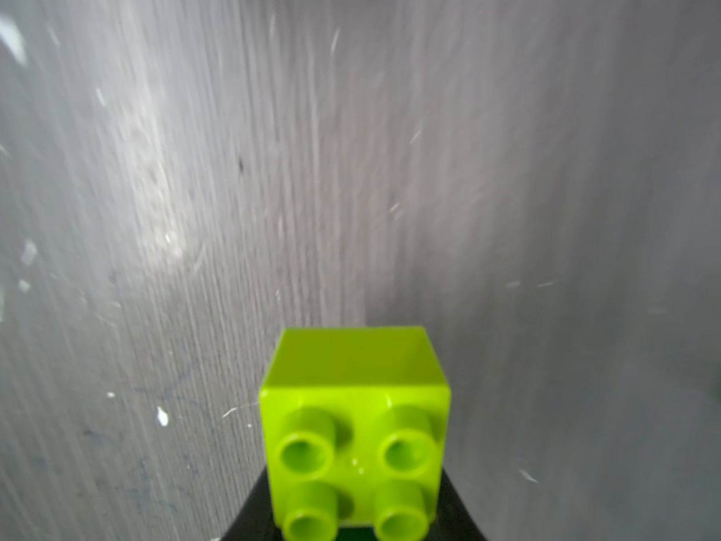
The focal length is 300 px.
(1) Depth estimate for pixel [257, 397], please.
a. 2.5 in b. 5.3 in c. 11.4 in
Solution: b.
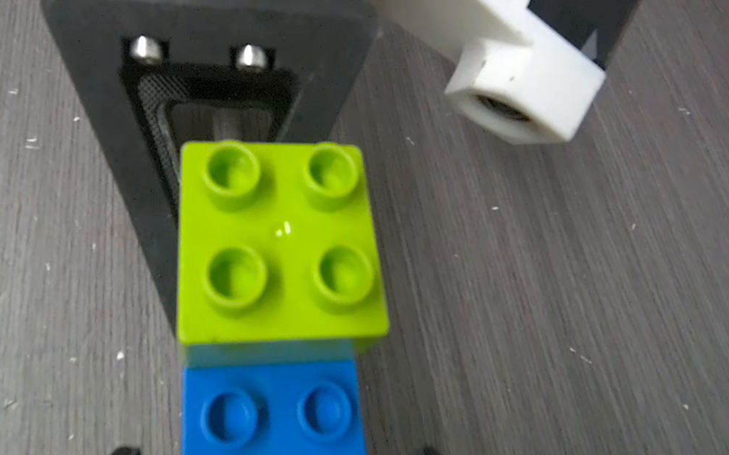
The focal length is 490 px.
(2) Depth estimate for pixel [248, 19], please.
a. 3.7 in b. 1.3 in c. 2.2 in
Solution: a.
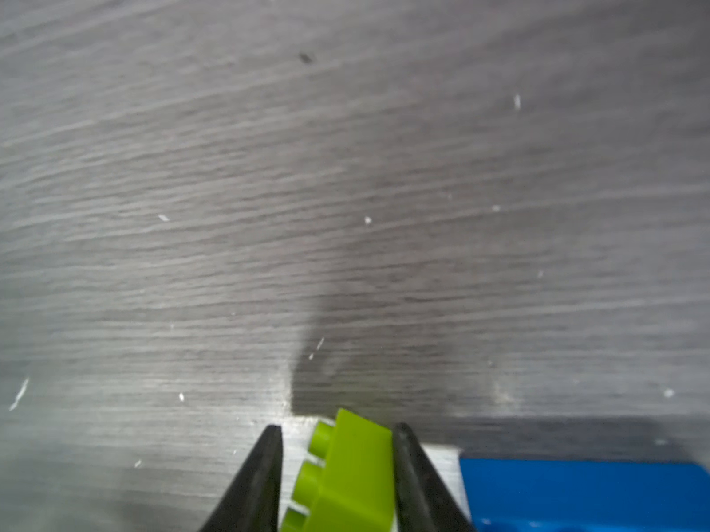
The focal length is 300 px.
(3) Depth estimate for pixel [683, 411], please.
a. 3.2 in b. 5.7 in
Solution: a.
